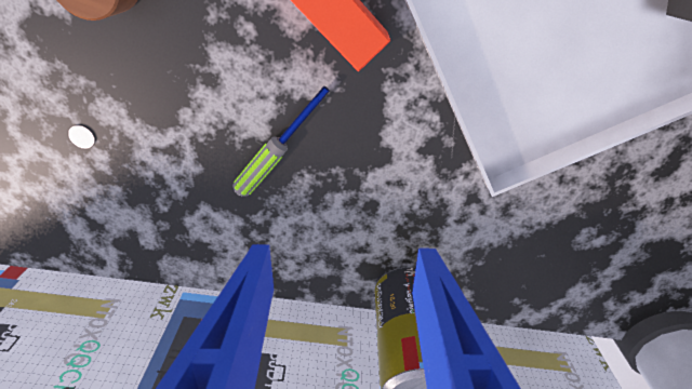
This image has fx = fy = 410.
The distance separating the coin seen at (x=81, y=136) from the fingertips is 33.7 centimeters.
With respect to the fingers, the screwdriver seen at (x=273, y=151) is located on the left.
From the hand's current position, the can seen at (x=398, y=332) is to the right.
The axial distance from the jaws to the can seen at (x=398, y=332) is 16.7 centimeters.
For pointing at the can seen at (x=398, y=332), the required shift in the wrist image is down.
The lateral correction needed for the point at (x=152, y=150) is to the left.
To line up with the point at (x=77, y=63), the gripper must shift left.
